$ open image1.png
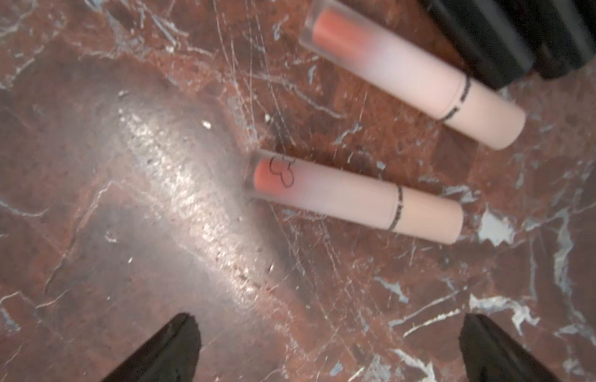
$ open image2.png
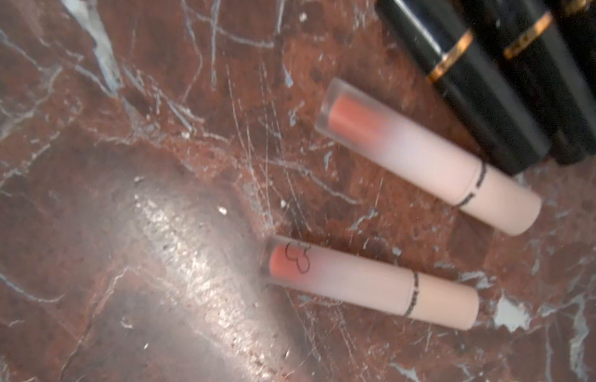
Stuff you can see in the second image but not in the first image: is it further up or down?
up
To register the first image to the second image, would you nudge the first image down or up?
down
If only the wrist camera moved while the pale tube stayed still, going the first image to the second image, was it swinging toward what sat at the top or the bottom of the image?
the top
